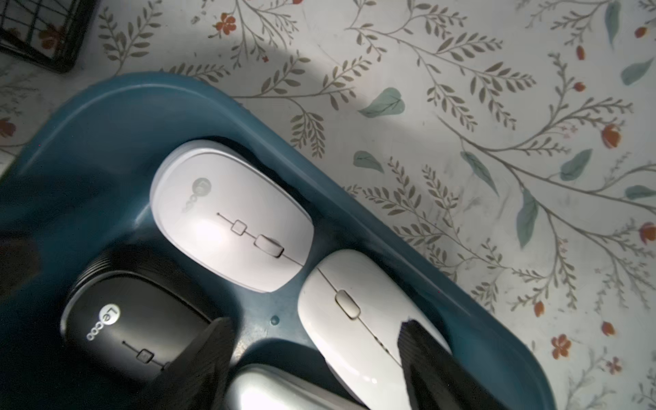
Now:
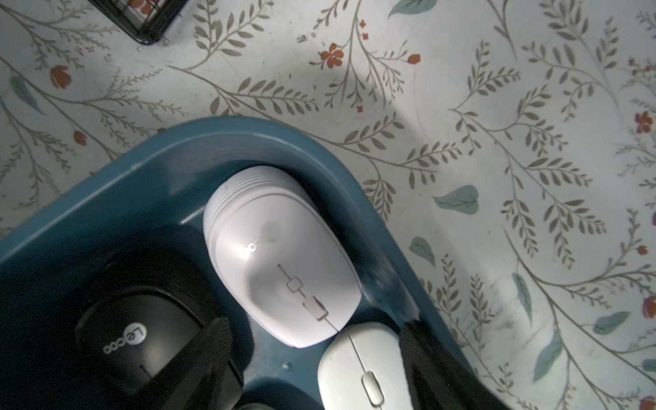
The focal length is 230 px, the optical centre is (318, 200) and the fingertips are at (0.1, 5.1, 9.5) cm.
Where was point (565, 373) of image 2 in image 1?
[550, 229]
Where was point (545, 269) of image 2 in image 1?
[490, 138]
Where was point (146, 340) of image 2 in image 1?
[121, 316]
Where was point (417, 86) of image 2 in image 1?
[309, 20]
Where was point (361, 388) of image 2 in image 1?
[337, 307]
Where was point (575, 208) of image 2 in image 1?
[497, 72]
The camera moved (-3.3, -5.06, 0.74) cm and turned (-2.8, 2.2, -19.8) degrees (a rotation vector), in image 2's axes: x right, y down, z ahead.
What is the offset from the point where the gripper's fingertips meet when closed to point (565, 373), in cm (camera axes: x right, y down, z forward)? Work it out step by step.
In image 1: (550, 229)
Lens distortion: small, but non-square pixels can throw off triangulation
Estimated depth ≈ 16.6 cm
Right of the camera ≈ 17.9 cm
Down from the camera ≈ 11.6 cm
Offset = (right, down, depth) - fingertips = (17.9, 11.6, 16.6) - (0.1, 5.1, 9.5) = (17.8, 6.5, 7.1) cm
Would closing now pinch that exact spot? no
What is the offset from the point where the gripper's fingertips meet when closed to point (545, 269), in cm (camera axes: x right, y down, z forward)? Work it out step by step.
In image 1: (490, 138)
Lens distortion: small, but non-square pixels can throw off triangulation
Estimated depth ≈ 15.9 cm
Right of the camera ≈ 15.8 cm
Down from the camera ≈ 4.4 cm
Offset = (right, down, depth) - fingertips = (15.8, 4.4, 15.9) - (0.1, 5.1, 9.5) = (15.7, -0.7, 6.4) cm
Would closing now pinch that exact spot? no
